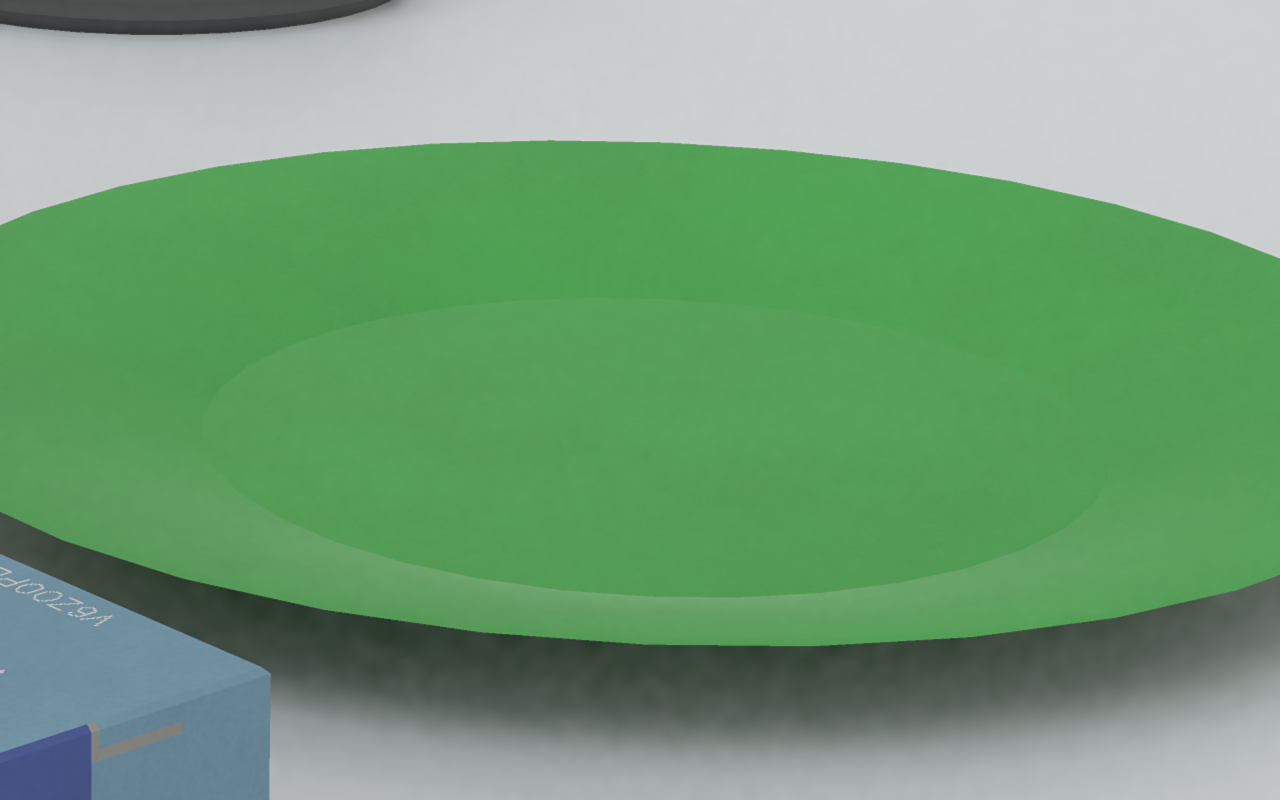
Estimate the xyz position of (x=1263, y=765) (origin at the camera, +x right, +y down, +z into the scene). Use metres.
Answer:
(0.080, 0.047, 0.553)

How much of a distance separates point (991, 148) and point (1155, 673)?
26.8cm

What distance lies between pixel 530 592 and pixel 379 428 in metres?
0.08

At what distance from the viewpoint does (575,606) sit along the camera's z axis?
56.3 cm

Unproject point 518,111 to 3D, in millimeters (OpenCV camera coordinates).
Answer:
(-24, -57, 848)

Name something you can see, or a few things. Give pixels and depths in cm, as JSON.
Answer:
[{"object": "plate", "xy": [645, 392], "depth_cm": 67.3}]

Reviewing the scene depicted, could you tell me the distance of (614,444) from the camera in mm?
649

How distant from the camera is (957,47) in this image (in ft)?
2.99

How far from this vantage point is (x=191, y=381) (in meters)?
0.67

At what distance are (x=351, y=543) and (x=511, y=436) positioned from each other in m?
0.05

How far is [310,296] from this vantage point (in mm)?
704

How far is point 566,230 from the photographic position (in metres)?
0.73

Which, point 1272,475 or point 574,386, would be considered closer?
point 1272,475

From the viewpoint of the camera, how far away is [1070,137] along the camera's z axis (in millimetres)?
845

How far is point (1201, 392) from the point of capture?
0.67m

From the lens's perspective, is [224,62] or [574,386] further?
[224,62]

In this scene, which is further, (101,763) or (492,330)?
(492,330)

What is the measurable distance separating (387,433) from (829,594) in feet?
0.30
